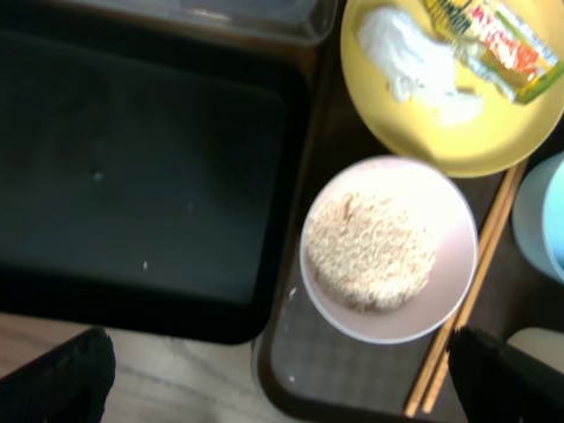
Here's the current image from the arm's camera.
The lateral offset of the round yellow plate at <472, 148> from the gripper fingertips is 15.1 centimeters to the right.
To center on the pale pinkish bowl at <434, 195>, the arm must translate right.
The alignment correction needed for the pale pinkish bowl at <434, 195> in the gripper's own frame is 10.6 centimeters to the right and 3.2 centimeters down.
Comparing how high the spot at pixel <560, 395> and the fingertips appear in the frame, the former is lower.
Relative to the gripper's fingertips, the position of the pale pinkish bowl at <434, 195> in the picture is higher.
